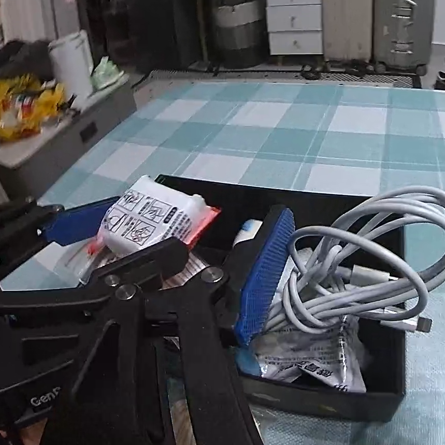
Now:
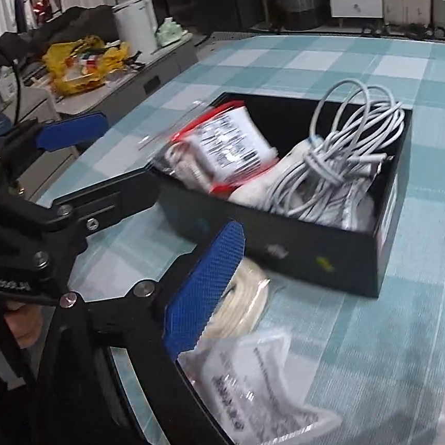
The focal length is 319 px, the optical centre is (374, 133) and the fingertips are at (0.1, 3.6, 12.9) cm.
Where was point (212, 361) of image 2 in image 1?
out of view
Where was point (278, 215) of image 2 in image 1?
[270, 380]
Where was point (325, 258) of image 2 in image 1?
[330, 409]
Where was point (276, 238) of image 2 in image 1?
[264, 391]
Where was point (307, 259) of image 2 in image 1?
[304, 404]
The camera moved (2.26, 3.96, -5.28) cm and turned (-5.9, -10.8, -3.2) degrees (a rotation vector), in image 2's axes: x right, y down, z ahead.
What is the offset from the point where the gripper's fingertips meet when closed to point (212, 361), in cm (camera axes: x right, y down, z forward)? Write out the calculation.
In image 1: out of view, so can't triangulate
Estimated depth ≈ 13.2 cm
Right of the camera ≈ -9.5 cm
Down from the camera ≈ 13.4 cm
From the fingertips = (right, down, depth) - fingertips = (-9.5, 13.4, 13.2) - (0.1, 3.6, 12.9) = (-9.6, 9.8, 0.3) cm
Between the fingers? no
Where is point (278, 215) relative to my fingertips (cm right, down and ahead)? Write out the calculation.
In image 1: (270, 380)
Lens distortion: too large to triangulate
Estimated depth ≈ 15.9 cm
Right of the camera ≈ -5.1 cm
Down from the camera ≈ 4.3 cm
From the fingertips = (right, down, depth) - fingertips = (-5.1, 4.3, 15.9) - (0.1, 3.6, 12.9) = (-5.2, 0.7, 3.0) cm
Between the fingers? no
